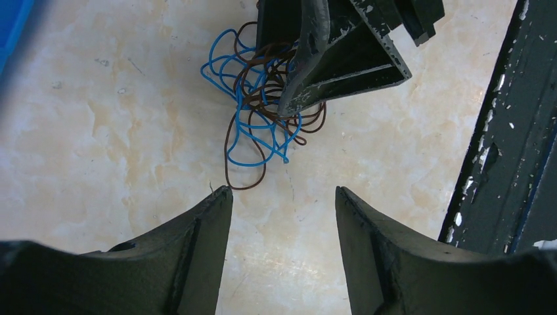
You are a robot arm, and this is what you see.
the thin blue coil sideways correction (millimetres; count left as positive):
5
end effector advance needed to reach the thin blue coil (millimetres):
75
